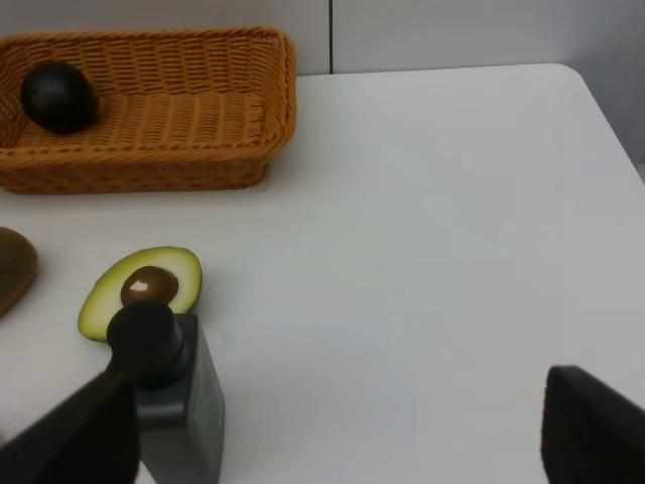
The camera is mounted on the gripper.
Let me know the depth of the surface at (166, 94).
Answer:
It's about 0.648 m away.
Compute the depth of the surface at (153, 295) in camera coordinates.
Answer:
That's 0.420 m.
How far is the surface at (51, 418) from me, looking through this camera?
Answer:
Around 0.097 m.
For this image, determine the depth of the surface at (297, 285).
Answer:
Somewhere near 0.476 m.
